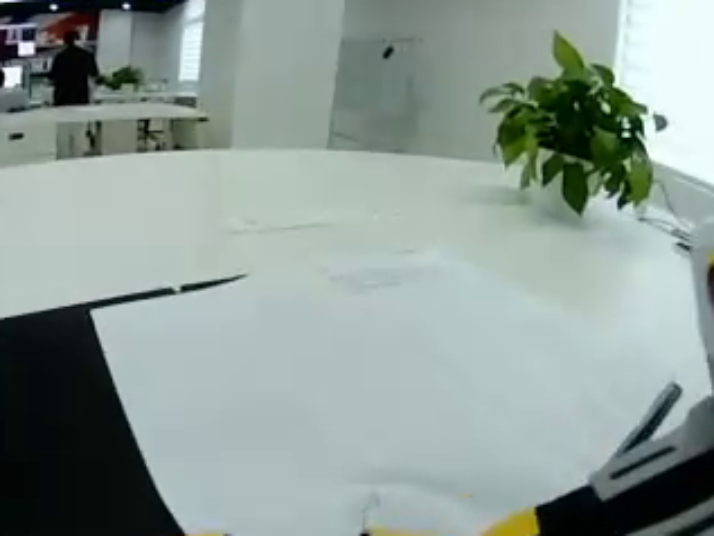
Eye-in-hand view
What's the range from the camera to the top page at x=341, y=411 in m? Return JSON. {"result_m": 0.25}
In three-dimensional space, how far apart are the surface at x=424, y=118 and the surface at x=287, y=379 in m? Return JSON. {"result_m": 3.32}
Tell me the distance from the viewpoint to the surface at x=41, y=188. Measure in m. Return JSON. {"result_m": 0.63}
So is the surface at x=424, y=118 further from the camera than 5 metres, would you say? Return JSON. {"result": false}
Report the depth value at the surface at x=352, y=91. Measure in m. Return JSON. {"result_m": 3.63}
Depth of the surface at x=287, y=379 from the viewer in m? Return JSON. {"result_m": 0.27}
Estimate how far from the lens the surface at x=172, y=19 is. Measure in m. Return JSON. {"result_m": 6.10}
